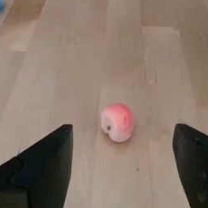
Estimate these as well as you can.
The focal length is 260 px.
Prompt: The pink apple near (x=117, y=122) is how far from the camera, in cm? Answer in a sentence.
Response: The pink apple near (x=117, y=122) lies at roughly 22.1 centimeters from the camera.

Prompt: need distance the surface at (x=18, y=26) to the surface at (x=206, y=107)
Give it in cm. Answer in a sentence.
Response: The distance of the surface at (x=18, y=26) from the surface at (x=206, y=107) is about 25.3 centimeters.

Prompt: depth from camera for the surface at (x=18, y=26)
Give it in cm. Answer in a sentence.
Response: The surface at (x=18, y=26) sits 34.2 centimeters from the camera.

